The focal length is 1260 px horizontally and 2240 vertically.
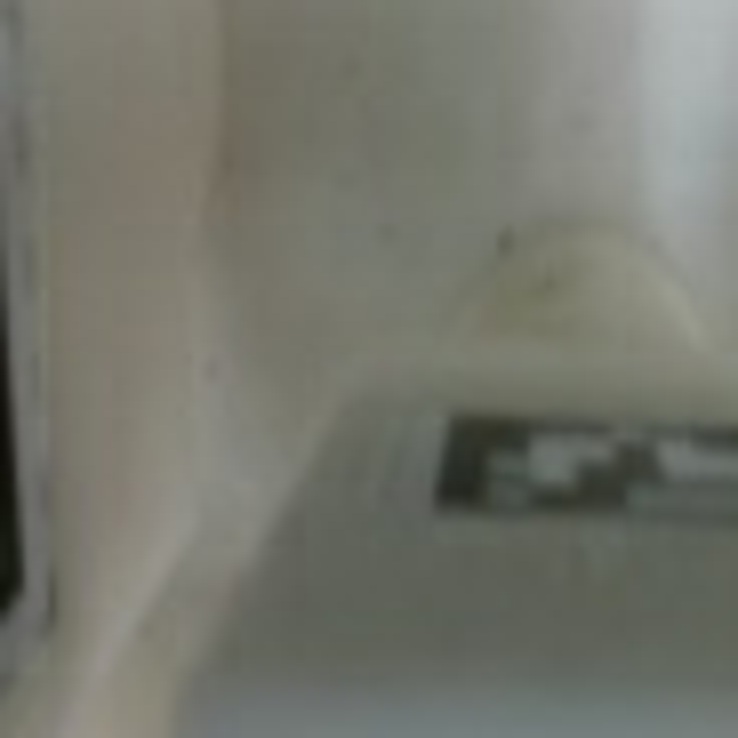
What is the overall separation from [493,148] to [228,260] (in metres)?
0.028

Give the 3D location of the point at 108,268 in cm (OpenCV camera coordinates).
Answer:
(-2.1, -0.5, 10.7)

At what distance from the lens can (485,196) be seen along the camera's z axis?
0.126 m

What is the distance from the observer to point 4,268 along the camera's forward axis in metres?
0.092

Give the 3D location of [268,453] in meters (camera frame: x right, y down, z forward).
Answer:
(-0.010, 0.005, 0.135)

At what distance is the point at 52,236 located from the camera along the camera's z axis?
0.098 m

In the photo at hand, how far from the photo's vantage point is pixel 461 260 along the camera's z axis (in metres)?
0.128

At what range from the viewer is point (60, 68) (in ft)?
0.326

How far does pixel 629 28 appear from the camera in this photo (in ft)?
0.394

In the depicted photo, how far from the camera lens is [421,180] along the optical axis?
0.415ft

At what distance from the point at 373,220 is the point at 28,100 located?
41mm

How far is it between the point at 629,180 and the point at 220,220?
4.1cm

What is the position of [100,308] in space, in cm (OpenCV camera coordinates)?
(-2.2, -0.3, 10.6)

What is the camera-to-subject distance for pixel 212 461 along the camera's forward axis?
136mm

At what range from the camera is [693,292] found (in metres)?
0.125
